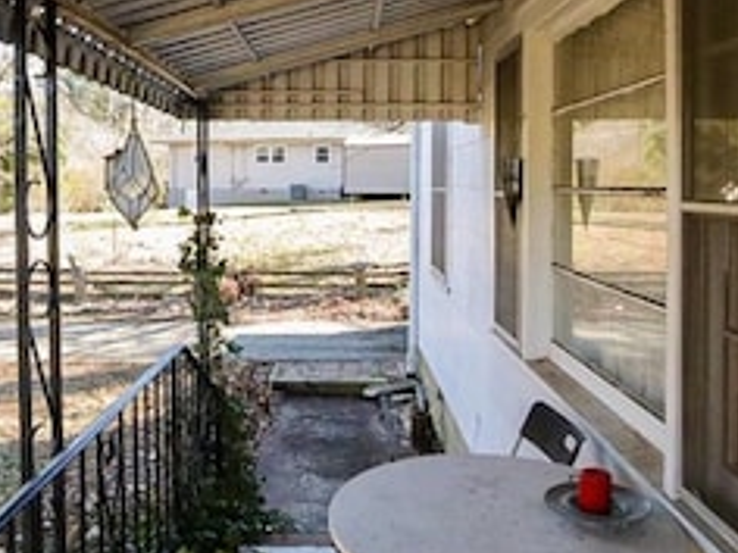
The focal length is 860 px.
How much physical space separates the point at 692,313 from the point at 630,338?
659mm

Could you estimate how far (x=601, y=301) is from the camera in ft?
10.4

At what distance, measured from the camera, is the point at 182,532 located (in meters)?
3.72

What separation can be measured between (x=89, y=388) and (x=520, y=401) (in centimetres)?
459

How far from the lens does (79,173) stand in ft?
75.5

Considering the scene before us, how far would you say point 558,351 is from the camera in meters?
3.71

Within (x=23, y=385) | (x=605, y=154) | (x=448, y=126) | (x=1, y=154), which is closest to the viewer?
(x=23, y=385)

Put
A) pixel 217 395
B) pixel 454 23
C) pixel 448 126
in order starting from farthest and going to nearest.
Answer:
pixel 448 126 > pixel 454 23 > pixel 217 395

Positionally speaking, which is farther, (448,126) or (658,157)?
(448,126)

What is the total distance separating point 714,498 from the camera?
216cm

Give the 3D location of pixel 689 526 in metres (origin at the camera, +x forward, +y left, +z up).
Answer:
(2.18, -0.73, -0.57)

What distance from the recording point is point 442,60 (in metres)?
5.25

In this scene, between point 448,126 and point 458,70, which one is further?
point 448,126

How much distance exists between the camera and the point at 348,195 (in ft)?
85.6

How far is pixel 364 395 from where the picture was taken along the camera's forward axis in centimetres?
809

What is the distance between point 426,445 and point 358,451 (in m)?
0.63

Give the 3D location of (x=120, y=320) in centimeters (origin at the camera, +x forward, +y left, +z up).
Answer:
(1139, 340, -56)

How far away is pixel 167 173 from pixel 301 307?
13504 millimetres

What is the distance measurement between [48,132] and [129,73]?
1060 mm

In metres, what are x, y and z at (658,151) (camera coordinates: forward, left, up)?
(2.57, -0.82, 0.38)

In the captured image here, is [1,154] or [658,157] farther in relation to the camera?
[1,154]

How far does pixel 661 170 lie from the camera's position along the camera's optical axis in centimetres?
254

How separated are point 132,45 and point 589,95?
183cm
